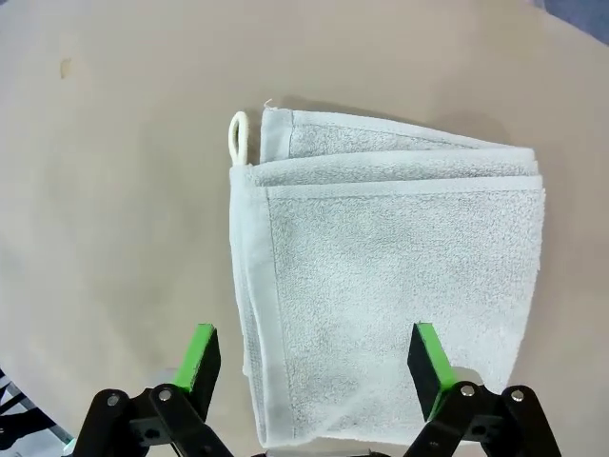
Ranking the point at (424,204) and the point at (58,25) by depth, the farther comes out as the point at (58,25).
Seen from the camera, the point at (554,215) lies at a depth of 0.170 metres.
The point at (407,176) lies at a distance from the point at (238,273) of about 0.118 metres.
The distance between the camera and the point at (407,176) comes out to 0.182 metres.
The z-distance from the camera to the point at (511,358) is 0.187 metres.
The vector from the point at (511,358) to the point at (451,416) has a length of 0.147 metres.
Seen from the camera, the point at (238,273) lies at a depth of 0.214 metres.
